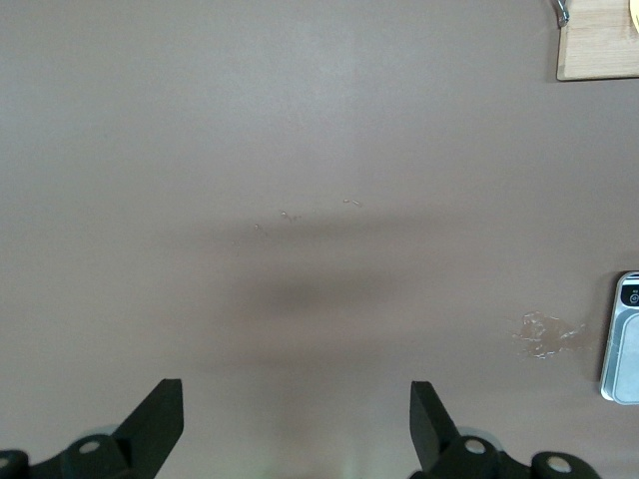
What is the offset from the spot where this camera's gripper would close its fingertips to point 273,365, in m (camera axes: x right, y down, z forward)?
(-0.063, 0.119, 0.411)

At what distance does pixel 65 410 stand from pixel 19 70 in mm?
485

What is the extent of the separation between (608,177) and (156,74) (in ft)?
1.96

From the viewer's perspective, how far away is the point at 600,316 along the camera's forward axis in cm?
56.2

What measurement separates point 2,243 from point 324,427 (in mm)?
533

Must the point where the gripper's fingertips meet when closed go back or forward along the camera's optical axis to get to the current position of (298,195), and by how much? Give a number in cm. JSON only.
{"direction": "forward", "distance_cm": 34.7}

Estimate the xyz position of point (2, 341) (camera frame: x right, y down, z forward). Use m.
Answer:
(-0.466, 0.143, 0.560)

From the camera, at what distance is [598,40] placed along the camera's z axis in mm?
466

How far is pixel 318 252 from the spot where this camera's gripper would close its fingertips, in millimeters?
371

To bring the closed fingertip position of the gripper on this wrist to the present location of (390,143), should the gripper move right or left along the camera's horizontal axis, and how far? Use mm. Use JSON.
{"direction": "right", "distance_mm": 98}

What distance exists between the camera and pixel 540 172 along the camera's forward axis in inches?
19.98

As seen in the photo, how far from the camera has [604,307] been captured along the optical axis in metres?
0.56

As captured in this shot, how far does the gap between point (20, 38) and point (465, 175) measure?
0.57 meters

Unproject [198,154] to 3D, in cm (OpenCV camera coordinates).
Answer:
(-16.0, -11.5, 49.5)

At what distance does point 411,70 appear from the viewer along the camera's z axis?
0.47 m

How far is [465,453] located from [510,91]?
49.4 centimetres

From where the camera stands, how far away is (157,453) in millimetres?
131

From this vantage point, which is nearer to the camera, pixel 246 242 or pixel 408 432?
pixel 246 242

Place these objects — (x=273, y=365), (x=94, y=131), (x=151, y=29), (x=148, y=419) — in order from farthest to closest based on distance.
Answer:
(x=273, y=365)
(x=94, y=131)
(x=151, y=29)
(x=148, y=419)

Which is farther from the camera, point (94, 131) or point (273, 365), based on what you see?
point (273, 365)

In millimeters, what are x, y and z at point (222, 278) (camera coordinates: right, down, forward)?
(-140, 49, 540)

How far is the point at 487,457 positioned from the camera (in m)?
0.10

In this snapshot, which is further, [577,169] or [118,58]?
[577,169]

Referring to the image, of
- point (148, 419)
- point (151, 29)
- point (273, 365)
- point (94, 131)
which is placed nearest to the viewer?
point (148, 419)

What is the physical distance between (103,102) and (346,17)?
0.32m

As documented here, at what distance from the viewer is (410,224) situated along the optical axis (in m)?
0.52

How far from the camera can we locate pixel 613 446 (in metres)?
0.62
